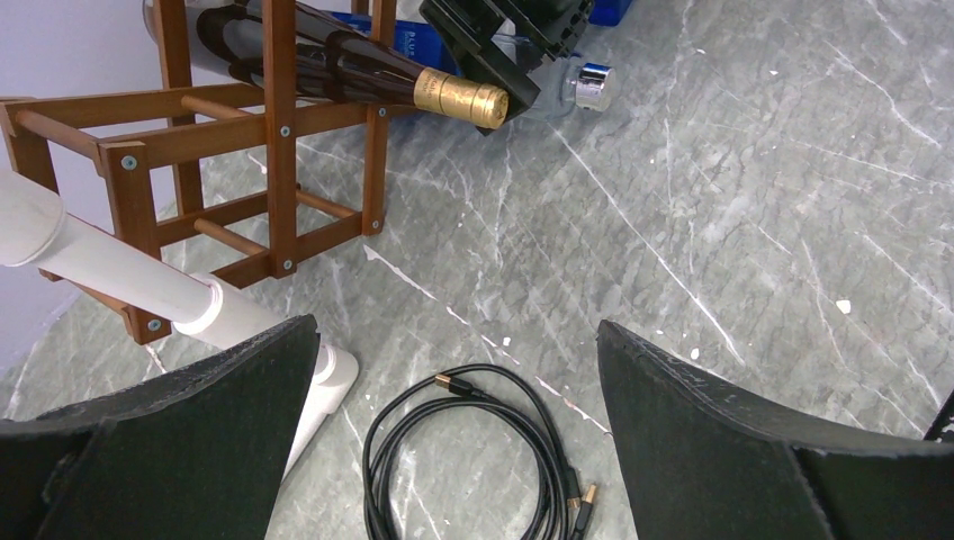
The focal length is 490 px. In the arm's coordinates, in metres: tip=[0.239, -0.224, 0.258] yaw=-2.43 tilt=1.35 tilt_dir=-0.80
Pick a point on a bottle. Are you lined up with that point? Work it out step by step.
Bottle: pixel (352, 70)
Where the gripper would land, going straight down: (556, 436)
Offset right in the picture ≈ -0.116 m
Offset up in the picture ≈ 0.245 m
Picture right, in the arm's axes = (cos(yaw), sin(yaw)) = (cos(-2.43), sin(-2.43)) = (-0.757, -0.653)
Picture up, in the arm's axes = (-sin(yaw), cos(yaw)) = (0.653, -0.757)
Move = offset right × picture right + offset up × picture up = -0.116 × (-0.757, -0.653) + 0.245 × (0.653, -0.757) = (0.248, -0.110) m
Target = tip + move = (0.239, -0.224) + (0.248, -0.110) = (0.487, -0.334) m
Distance to move = √(0.248² + (-0.110)²) = 0.271 m
Lined up (within 0.02 m)? 0.271 ≥ 0.02, so no
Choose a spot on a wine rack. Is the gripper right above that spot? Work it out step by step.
Wine rack: pixel (37, 120)
Where the gripper would land, going straight down: (556, 436)
Offset right in the picture ≈ -0.276 m
Offset up in the picture ≈ 0.162 m
Picture right, in the arm's axes = (cos(yaw), sin(yaw)) = (cos(-2.43), sin(-2.43)) = (-0.757, -0.653)
Picture up, in the arm's axes = (-sin(yaw), cos(yaw)) = (0.653, -0.757)
Move = offset right × picture right + offset up × picture up = -0.276 × (-0.757, -0.653) + 0.162 × (0.653, -0.757) = (0.315, 0.058) m
Target = tip + move = (0.239, -0.224) + (0.315, 0.058) = (0.554, -0.166) m
Distance to move = √(0.315² + 0.058²) = 0.320 m
Lined up (within 0.02 m)? 0.320 ≥ 0.02, so no
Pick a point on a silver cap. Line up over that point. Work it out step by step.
Silver cap: pixel (597, 89)
Where the gripper would land, going straight down: (556, 436)
Offset right in the picture ≈ 0.060 m
Offset up in the picture ≈ 0.252 m
Picture right, in the arm's axes = (cos(yaw), sin(yaw)) = (cos(-2.43), sin(-2.43)) = (-0.757, -0.653)
Picture up, in the arm's axes = (-sin(yaw), cos(yaw)) = (0.653, -0.757)
Move = offset right × picture right + offset up × picture up = 0.060 × (-0.757, -0.653) + 0.252 × (0.653, -0.757) = (0.119, -0.230) m
Target = tip + move = (0.239, -0.224) + (0.119, -0.230) = (0.358, -0.454) m
Distance to move = √(0.119² + (-0.230)²) = 0.259 m
Lined up already (within 0.02 m)? 0.259 ≥ 0.02, so no
